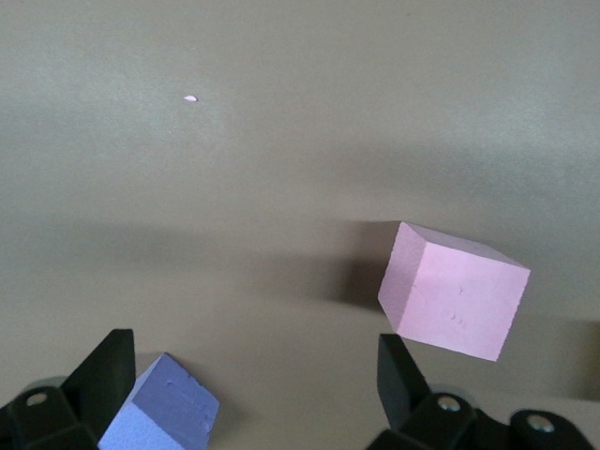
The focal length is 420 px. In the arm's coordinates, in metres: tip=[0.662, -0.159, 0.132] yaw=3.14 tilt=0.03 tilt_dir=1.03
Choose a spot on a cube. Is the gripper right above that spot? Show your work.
Cube: pixel (168, 411)
Spot straight below the gripper: (271, 262)
Offset right in the image ≈ -0.068 m
Offset up in the image ≈ -0.087 m
Image right, in the arm's axes = (cos(yaw), sin(yaw)) = (cos(3.14), sin(3.14)) = (-1.000, 0.002)
Image up, in the arm's axes = (-sin(yaw), cos(yaw)) = (-0.002, -1.000)
Move = offset right * image right + offset up * image up = -0.068 * (-1.000, 0.002) + (-0.087) * (-0.002, -1.000) = (0.068, 0.087) m
Target = tip + move = (0.662, -0.159) + (0.068, 0.087) = (0.730, -0.072) m
Length of the move = sqrt(0.068^2 + 0.087^2) = 0.110 m
Lined up (within 0.02 m)? 0.110 >= 0.02, so no
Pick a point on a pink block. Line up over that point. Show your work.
Pink block: pixel (449, 295)
Spot straight below the gripper: (271, 262)
Offset right in the image ≈ 0.105 m
Offset up in the image ≈ -0.005 m
Image right, in the arm's axes = (cos(yaw), sin(yaw)) = (cos(3.14), sin(3.14)) = (-1.000, 0.002)
Image up, in the arm's axes = (-sin(yaw), cos(yaw)) = (-0.002, -1.000)
Move = offset right * image right + offset up * image up = 0.105 * (-1.000, 0.002) + (-0.005) * (-0.002, -1.000) = (-0.105, 0.005) m
Target = tip + move = (0.662, -0.159) + (-0.105, 0.005) = (0.557, -0.154) m
Length of the move = sqrt((-0.105)^2 + 0.005^2) = 0.105 m
Lined up already (within 0.02 m)? 0.105 >= 0.02, so no
